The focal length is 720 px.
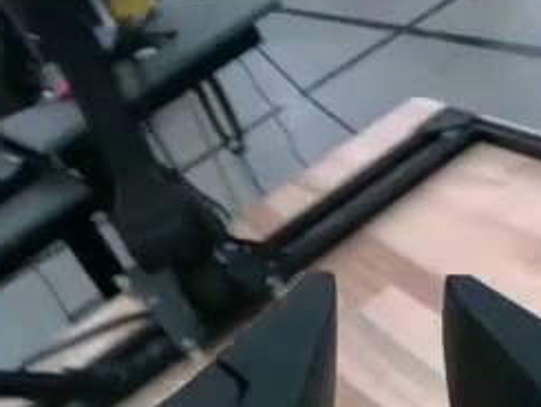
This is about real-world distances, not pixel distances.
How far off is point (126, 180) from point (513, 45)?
266.5 cm

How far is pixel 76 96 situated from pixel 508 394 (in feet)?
2.062

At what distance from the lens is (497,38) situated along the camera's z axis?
3.103 meters

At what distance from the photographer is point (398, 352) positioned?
0.637 metres

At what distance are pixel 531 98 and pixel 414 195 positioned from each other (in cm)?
199.5

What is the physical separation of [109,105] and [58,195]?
1.426 feet

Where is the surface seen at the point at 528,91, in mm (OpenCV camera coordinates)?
(979, -422, 2638)

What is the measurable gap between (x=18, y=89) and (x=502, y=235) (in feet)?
1.568

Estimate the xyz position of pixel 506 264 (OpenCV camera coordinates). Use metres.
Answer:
(0.225, 0.058, 0.669)

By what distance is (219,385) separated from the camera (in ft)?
0.231

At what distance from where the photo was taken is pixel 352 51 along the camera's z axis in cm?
362.6

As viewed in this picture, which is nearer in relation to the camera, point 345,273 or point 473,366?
point 473,366

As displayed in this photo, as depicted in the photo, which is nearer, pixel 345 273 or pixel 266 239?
pixel 345 273

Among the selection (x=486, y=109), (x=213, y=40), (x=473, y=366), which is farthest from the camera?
(x=486, y=109)

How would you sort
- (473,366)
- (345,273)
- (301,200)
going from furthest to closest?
(301,200) → (345,273) → (473,366)

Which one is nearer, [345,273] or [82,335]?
[345,273]

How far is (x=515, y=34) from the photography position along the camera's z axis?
3074 mm

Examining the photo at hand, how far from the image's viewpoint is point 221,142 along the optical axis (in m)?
1.722

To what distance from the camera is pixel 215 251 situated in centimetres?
75.8

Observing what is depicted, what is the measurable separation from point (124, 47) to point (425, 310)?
0.787 meters

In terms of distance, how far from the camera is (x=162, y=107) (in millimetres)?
1111

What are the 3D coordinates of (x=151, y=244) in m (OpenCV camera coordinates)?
(-0.113, 0.039, 0.705)

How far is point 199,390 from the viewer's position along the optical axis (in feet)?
0.229
